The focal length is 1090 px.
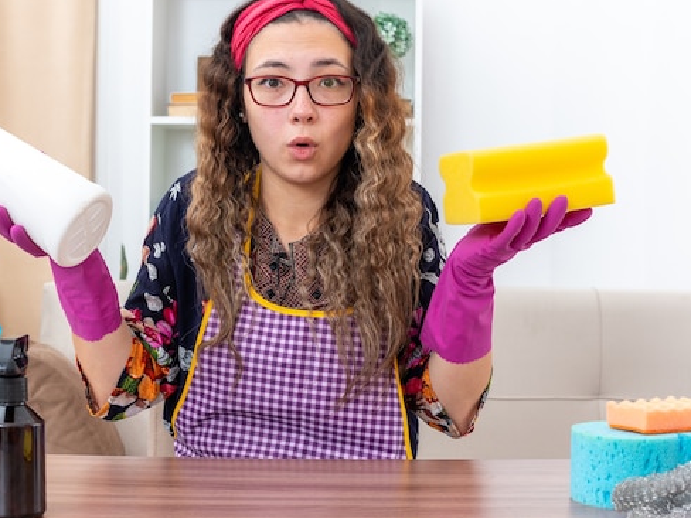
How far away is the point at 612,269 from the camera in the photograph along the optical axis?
3.21 meters

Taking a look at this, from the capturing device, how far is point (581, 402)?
2528 mm

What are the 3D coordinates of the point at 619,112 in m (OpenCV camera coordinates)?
(0.80, -0.43, 3.20)

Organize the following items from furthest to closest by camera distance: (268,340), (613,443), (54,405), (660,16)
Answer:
(660,16) > (54,405) > (268,340) > (613,443)

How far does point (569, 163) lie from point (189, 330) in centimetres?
62

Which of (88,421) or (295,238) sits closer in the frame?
(295,238)

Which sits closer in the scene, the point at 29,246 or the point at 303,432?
the point at 29,246

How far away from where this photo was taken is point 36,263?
10.9 ft

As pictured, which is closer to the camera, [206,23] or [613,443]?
[613,443]

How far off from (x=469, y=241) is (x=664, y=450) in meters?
0.33

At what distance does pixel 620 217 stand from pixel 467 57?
2.14ft

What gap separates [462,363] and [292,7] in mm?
544

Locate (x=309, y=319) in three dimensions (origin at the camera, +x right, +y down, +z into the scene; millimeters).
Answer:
(-48, 80, 1453)

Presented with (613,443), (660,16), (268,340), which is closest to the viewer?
(613,443)

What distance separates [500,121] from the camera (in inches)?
128

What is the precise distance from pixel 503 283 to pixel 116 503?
237 centimetres

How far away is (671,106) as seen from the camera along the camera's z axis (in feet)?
10.4

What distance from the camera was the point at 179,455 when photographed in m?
1.53

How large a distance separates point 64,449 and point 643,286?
1727mm

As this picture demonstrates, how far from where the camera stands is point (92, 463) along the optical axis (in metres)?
1.20

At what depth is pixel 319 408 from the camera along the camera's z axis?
57.3 inches

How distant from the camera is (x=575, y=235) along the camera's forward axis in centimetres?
322

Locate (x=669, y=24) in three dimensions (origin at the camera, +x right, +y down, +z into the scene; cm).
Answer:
(94, -68, 319)
